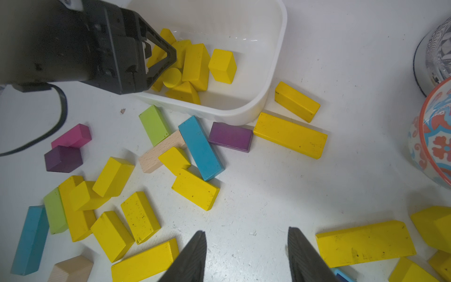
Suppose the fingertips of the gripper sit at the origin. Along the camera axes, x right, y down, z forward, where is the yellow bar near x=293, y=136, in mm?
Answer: (73, -62, 114)
